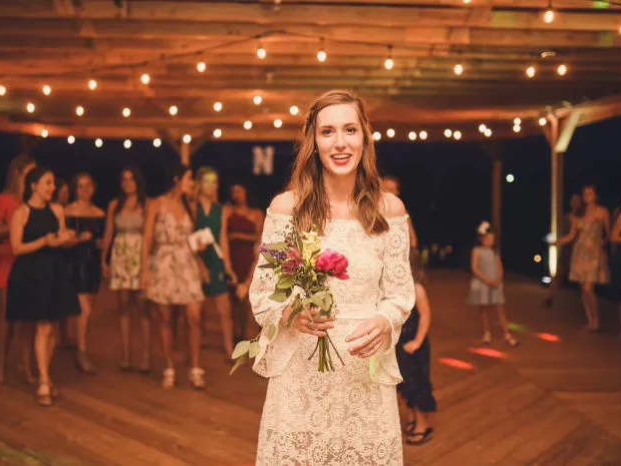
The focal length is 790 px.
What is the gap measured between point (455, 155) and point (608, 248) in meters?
15.4

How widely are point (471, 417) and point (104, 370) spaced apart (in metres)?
2.95

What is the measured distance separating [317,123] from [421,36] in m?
5.12

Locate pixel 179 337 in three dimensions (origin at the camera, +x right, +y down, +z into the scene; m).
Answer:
(-1.29, 1.04, 7.84)

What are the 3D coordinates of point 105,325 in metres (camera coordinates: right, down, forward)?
(-2.21, 1.00, 8.53)

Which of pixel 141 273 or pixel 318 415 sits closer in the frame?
pixel 318 415

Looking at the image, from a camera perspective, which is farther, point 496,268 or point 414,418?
point 496,268

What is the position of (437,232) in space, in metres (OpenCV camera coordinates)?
(3.11, -0.02, 19.59)

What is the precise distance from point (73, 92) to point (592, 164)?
35.3 feet

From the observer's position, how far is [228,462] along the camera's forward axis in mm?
4145

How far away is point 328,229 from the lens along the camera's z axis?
2.15 meters

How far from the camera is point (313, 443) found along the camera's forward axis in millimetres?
2098

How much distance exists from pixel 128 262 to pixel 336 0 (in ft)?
8.45

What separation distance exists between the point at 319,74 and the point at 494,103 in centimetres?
374

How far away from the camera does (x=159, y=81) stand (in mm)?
9336

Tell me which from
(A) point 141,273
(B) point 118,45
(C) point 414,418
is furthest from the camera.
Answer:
(B) point 118,45

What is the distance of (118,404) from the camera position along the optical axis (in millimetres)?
5263

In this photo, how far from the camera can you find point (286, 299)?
204cm

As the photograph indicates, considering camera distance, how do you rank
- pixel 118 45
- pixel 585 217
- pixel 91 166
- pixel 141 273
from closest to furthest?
pixel 141 273 < pixel 118 45 < pixel 585 217 < pixel 91 166

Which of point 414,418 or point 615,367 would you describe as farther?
point 615,367

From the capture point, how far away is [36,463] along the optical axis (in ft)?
13.4

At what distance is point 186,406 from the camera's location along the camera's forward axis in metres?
5.26

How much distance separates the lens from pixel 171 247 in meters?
5.76
